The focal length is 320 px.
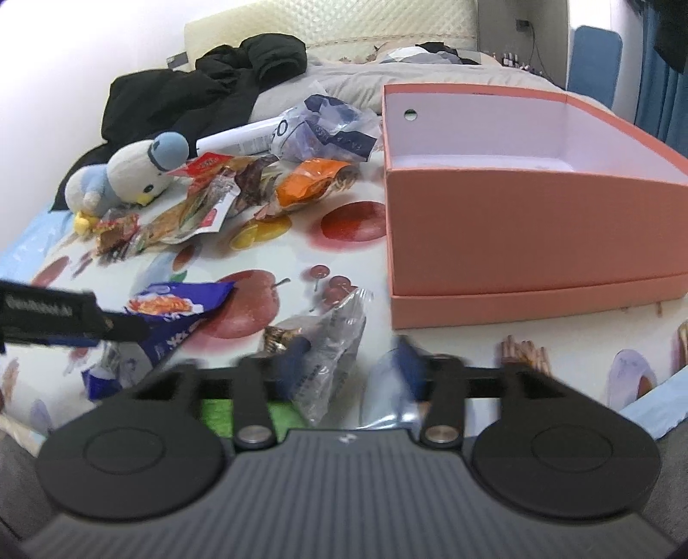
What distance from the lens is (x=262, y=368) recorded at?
0.280 ft

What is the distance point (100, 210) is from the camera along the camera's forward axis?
0.416 meters

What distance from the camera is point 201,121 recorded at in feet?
1.965

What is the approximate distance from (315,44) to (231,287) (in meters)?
1.832

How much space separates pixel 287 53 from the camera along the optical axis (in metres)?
0.647

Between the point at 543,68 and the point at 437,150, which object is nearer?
the point at 437,150

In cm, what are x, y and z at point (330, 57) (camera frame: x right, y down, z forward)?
(-10.8, -122.5, 159.6)

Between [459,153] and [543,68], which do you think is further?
[543,68]

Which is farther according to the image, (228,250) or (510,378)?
(228,250)

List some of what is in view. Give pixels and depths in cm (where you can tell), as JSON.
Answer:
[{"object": "clear-wrapped snack", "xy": [331, 340]}, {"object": "pink open box", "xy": [529, 228], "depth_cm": 15.8}]

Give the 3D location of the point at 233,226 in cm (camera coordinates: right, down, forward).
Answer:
(-14.0, -4.6, 36.8)

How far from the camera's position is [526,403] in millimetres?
60

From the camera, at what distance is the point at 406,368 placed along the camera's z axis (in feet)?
0.321

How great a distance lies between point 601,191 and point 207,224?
338mm

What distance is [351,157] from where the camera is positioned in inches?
15.99

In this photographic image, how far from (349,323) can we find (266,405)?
0.078 m

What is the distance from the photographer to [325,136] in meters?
0.402

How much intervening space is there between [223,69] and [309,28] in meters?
1.166
